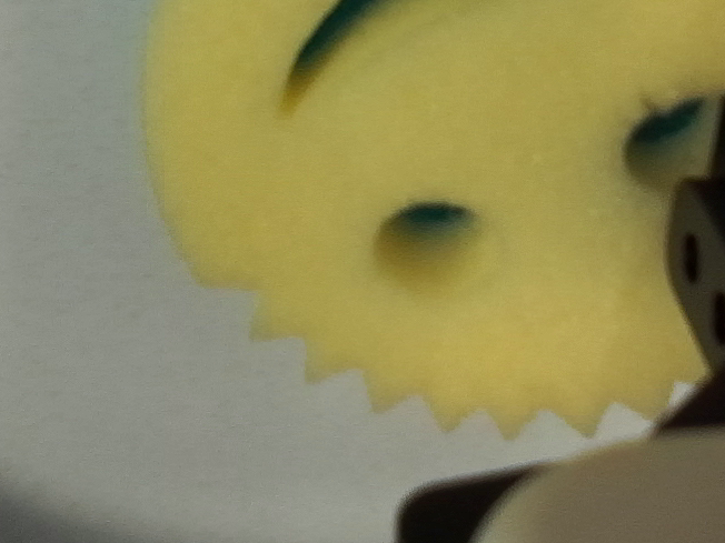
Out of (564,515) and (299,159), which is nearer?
(564,515)

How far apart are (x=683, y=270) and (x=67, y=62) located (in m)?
0.10

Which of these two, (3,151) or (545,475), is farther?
(3,151)

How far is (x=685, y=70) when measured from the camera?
145 millimetres

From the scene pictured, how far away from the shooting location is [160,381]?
0.23 m

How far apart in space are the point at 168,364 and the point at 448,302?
0.254 ft

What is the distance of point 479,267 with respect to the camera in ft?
0.54

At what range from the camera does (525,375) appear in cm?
17.3

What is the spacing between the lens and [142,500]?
0.24 meters

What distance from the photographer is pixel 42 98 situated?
0.19 m

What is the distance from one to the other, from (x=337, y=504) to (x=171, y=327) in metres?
0.06

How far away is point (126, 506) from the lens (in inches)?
9.55

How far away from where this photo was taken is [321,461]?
9.45 inches

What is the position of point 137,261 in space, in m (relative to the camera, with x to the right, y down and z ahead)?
(-0.040, -0.002, 0.211)

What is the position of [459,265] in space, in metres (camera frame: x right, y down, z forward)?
(0.013, -0.001, 0.166)

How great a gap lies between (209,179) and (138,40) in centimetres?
4.4

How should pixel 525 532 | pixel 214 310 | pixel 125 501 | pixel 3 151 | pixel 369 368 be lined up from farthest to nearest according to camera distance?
pixel 125 501, pixel 214 310, pixel 3 151, pixel 369 368, pixel 525 532

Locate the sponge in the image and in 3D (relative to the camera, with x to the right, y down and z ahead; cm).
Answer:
(462, 73), at (1.2, -2.4, 14.5)
